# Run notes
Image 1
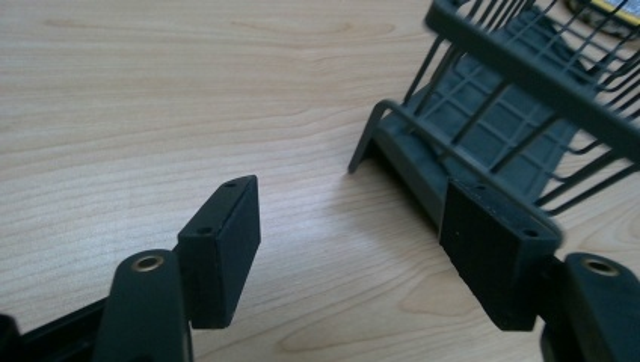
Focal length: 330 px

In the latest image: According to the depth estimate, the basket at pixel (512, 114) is 21.5 cm from the camera.
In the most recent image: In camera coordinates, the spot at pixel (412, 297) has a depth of 16.1 cm.
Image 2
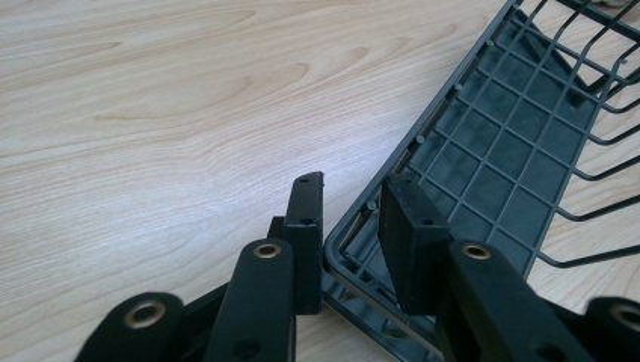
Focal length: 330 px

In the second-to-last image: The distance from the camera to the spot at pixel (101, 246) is 14.5 cm.
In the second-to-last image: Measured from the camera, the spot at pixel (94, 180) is 16.1 cm away.
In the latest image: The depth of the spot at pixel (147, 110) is 20.9 cm.
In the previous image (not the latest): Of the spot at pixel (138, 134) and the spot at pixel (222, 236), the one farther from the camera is the spot at pixel (138, 134).
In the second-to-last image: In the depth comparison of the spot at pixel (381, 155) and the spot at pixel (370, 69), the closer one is the spot at pixel (381, 155).
